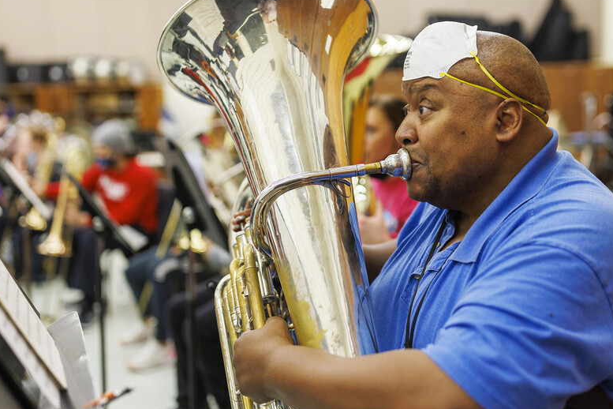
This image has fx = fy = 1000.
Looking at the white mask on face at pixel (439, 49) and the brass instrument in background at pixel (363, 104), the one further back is the brass instrument in background.
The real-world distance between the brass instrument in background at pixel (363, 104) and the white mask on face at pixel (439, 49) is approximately ninety-four centimetres.
